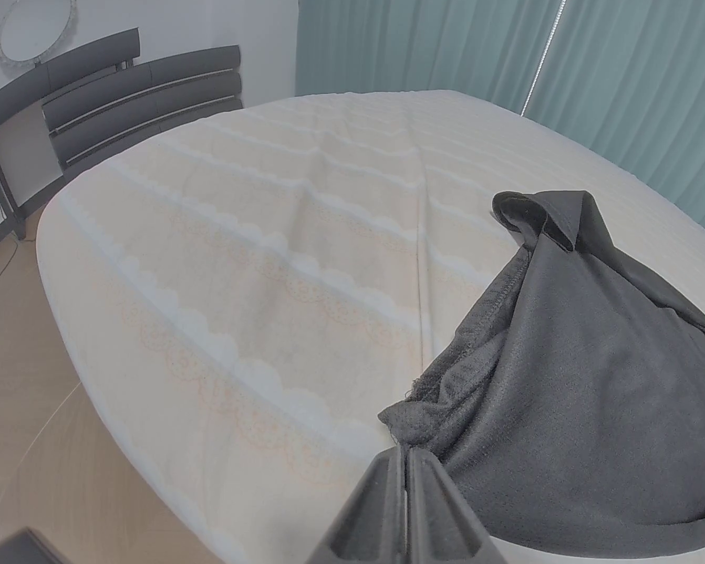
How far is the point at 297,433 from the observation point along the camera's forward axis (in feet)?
0.368

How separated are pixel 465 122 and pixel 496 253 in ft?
1.723

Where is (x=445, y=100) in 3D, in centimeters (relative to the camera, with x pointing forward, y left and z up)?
(79.9, -28.2, 62.1)

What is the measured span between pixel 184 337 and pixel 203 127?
1.290 ft

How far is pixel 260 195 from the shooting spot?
0.242m

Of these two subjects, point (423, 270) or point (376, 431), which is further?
point (423, 270)

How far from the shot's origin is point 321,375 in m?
0.132

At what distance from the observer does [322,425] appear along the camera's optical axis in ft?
0.376

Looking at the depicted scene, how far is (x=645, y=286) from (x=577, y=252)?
0.089 m

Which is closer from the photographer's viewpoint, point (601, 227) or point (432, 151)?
point (601, 227)

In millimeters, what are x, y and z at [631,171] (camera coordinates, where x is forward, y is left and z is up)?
(909, -1387, 640)

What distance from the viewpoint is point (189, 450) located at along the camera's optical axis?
106mm

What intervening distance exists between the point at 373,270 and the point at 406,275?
2.3cm

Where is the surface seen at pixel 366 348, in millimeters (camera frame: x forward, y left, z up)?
(143, -7, -35)

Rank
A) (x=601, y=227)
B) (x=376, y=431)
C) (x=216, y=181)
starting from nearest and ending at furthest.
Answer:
(x=376, y=431) < (x=601, y=227) < (x=216, y=181)

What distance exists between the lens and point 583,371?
0.115 m

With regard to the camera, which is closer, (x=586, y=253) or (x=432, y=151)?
(x=586, y=253)

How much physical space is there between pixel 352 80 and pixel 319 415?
2112 mm

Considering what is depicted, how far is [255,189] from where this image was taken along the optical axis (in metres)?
0.250

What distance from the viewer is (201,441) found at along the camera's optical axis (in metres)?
0.108

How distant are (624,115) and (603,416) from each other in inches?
64.10

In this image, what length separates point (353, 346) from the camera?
0.472ft

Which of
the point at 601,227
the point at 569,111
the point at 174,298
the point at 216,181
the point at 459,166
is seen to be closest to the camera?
the point at 174,298
